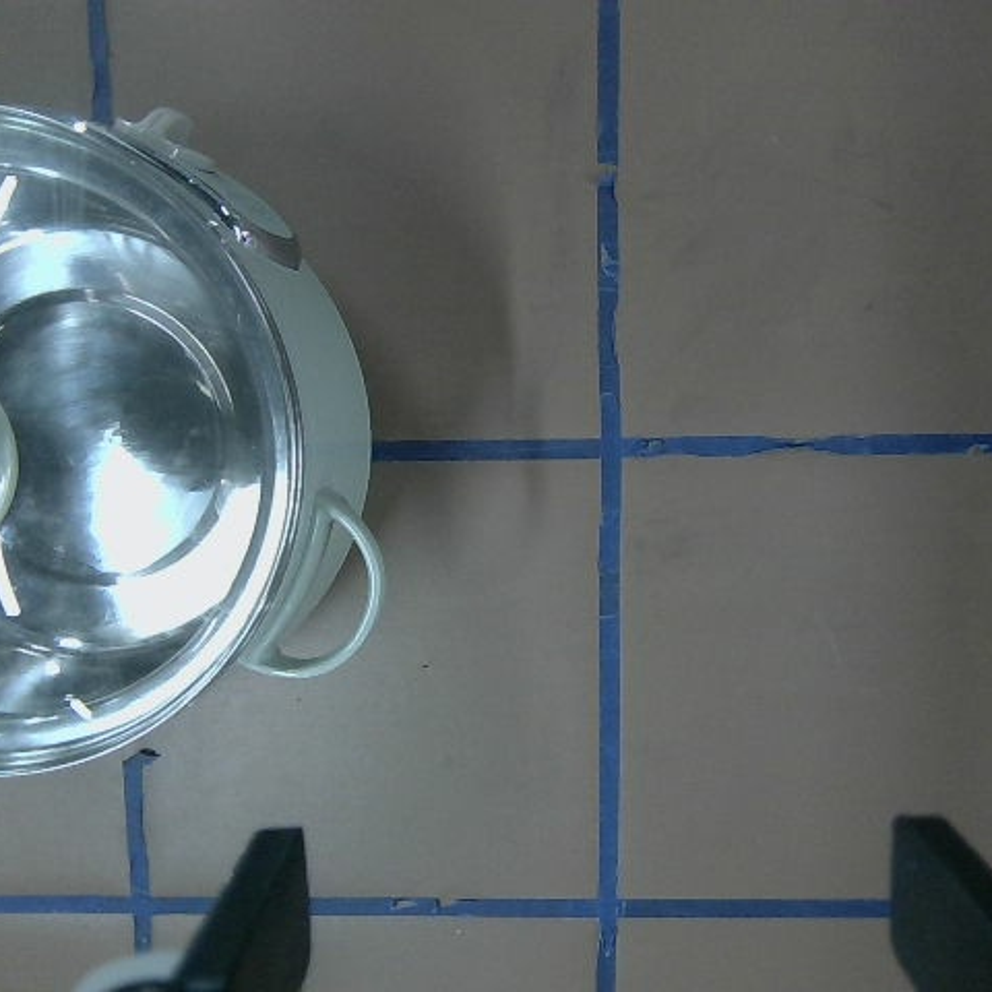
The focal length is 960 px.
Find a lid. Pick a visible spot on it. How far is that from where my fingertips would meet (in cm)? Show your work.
Where the fingertips would meet: at (593, 849), depth ~ 16.0 cm
Lid: at (73, 393), depth ~ 42.1 cm
Forward = object depth - fingertip depth = 42.1 - 16.0 = 26.1 cm
Right of the fingertips ~ -21.2 cm
Down from the fingertips ~ -10.2 cm
Total distance = sqrt(forward**2 + right**2 + down**2) = sqrt(26.1**2 + (-21.2)**2 + (-10.2)**2) = 35.1 cm
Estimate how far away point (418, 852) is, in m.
0.493
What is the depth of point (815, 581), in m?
0.472
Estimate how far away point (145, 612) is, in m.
0.410
